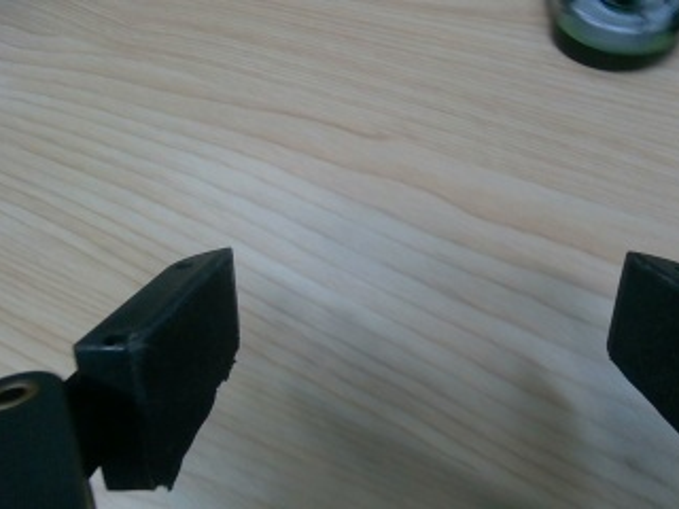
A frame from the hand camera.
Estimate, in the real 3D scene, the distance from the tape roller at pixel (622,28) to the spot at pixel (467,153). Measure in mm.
75 millimeters
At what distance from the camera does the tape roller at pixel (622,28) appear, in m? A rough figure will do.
0.15 meters
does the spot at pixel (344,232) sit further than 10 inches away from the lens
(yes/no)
no
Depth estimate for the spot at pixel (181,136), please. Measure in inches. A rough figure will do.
7 inches
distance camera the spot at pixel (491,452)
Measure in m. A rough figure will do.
0.10 meters
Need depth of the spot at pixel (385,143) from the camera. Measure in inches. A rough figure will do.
6 inches
